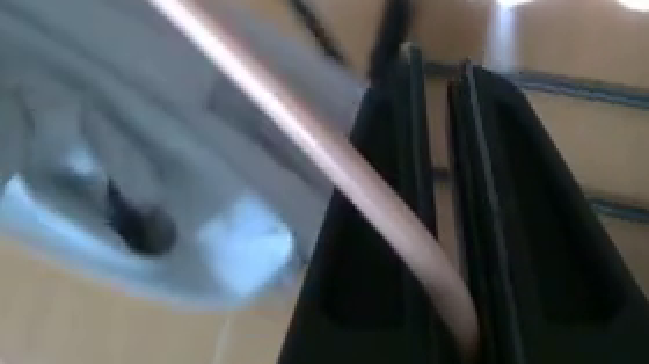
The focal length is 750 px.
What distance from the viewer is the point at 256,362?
1076 millimetres

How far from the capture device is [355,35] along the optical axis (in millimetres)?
1159

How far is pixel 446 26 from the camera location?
1.12 m

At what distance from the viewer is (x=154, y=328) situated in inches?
44.15

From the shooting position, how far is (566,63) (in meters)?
1.05

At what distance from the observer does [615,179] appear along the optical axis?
100.5cm

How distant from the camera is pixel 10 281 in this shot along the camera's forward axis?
120.1 centimetres
